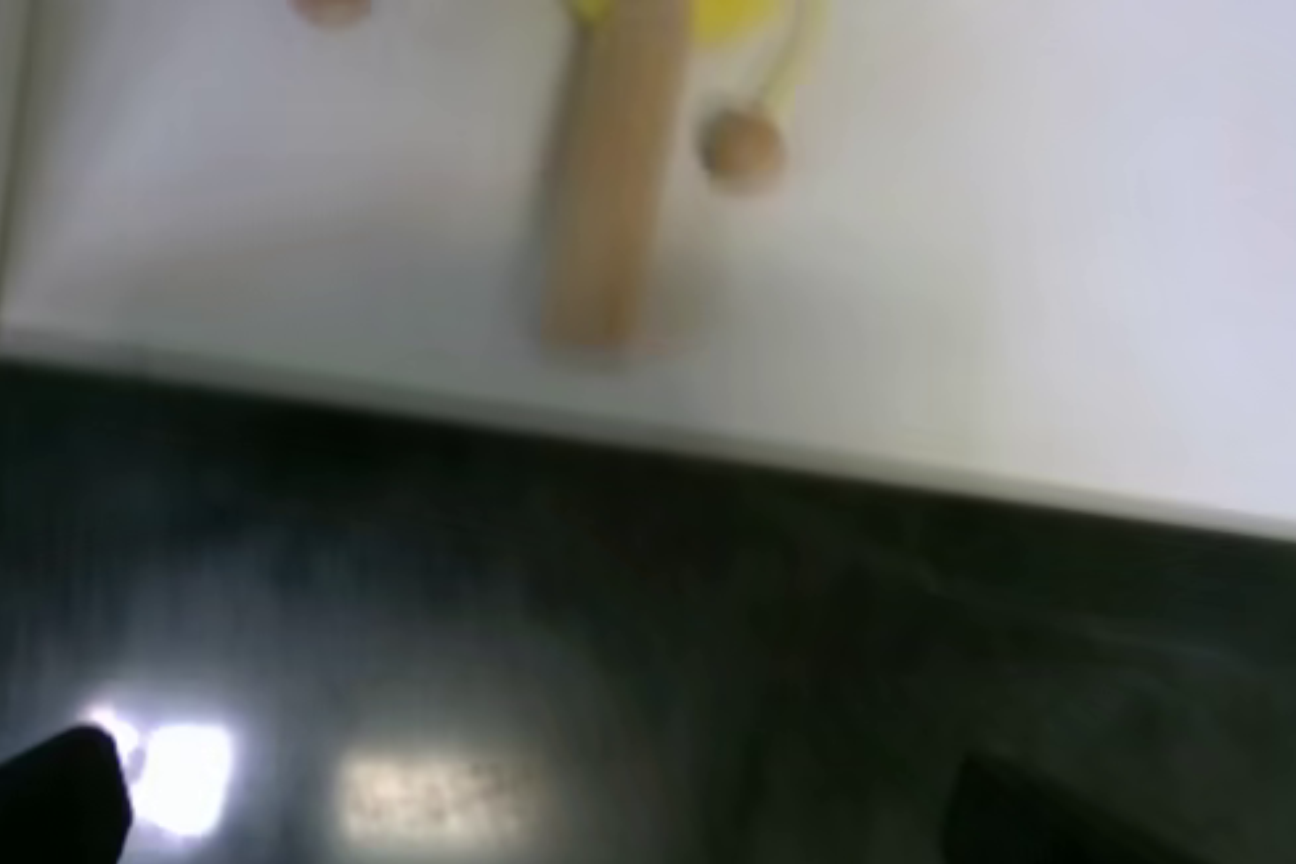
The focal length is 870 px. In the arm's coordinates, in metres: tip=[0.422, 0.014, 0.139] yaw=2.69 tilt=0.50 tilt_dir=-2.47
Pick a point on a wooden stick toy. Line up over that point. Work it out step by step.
Wooden stick toy: pixel (608, 186)
Going straight down, the gripper lands at: (427, 576)
Error right in the image ≈ 0.017 m
Error up in the image ≈ 0.075 m
Image right, in the arm's axes = (cos(yaw), sin(yaw)) = (cos(2.69), sin(2.69)) = (-0.900, 0.436)
Image up, in the arm's axes = (-sin(yaw), cos(yaw)) = (-0.436, -0.900)
Move = error right × image right + error up × image up = 0.017 × (-0.900, 0.436) + 0.075 × (-0.436, -0.900) = (-0.048, -0.060) m
New position = tip + move = (0.422, 0.014) + (-0.048, -0.060) = (0.374, -0.046) m
Length of the move = √((-0.048)² + (-0.060)²) = 0.077 m
Lined up before moving (within 0.02 m)? 0.077 ≥ 0.02, so no
